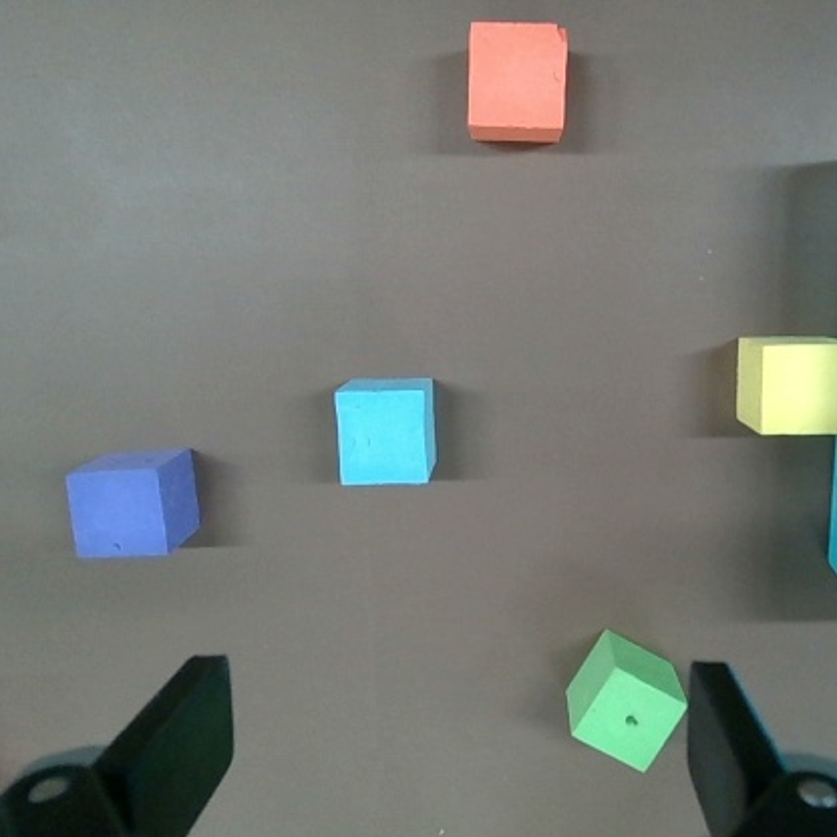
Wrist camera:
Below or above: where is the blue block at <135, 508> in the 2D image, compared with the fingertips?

above

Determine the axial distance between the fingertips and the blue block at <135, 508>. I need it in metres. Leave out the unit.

0.351

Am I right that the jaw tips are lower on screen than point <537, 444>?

yes

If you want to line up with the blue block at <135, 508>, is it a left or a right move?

left

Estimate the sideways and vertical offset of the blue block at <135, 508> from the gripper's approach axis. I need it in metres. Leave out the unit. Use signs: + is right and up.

[-0.241, -0.056]

